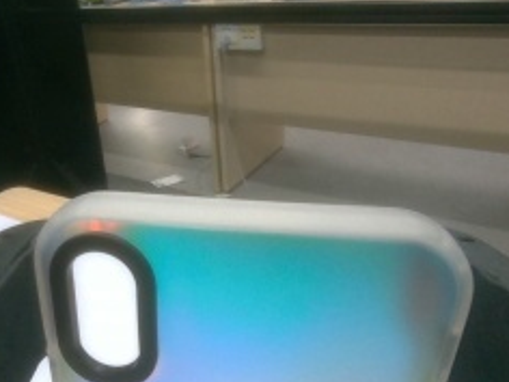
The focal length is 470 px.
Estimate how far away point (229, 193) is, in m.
1.956
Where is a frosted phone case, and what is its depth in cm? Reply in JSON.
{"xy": [303, 298], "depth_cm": 7.0}
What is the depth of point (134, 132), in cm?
267.8
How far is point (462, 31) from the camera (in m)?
1.277
